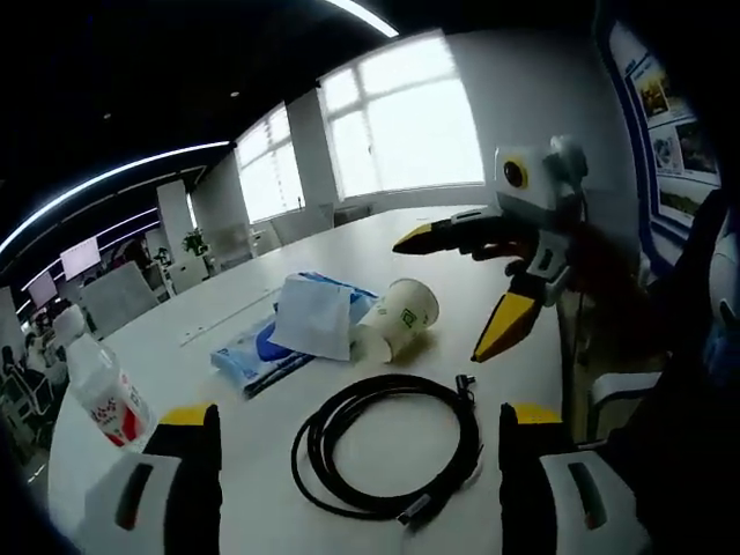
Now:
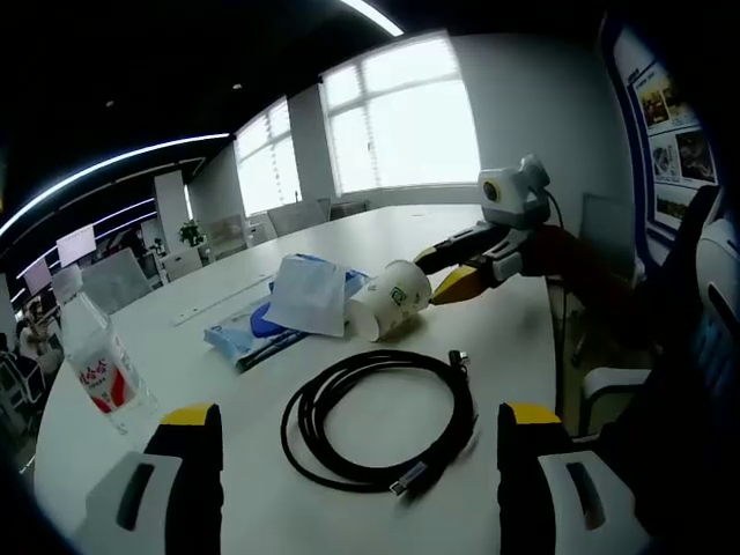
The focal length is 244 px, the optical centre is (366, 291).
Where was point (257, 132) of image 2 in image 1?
[257, 139]
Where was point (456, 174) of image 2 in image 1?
[457, 173]
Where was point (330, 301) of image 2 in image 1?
[335, 323]
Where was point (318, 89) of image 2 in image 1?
[316, 94]
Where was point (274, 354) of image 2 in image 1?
[281, 379]
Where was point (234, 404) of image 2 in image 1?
[242, 432]
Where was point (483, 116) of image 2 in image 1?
[483, 114]
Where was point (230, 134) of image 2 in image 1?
[231, 142]
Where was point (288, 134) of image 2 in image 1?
[288, 140]
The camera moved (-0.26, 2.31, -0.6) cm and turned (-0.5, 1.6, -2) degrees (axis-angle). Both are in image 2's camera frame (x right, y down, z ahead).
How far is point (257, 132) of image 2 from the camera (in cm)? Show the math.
Match in image 1: (257, 139)
Lens distortion: too large to triangulate
Depth ≈ 338.3 cm
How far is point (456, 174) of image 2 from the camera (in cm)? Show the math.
Match in image 1: (457, 173)
Lens distortion: too large to triangulate
Depth ≈ 200.9 cm
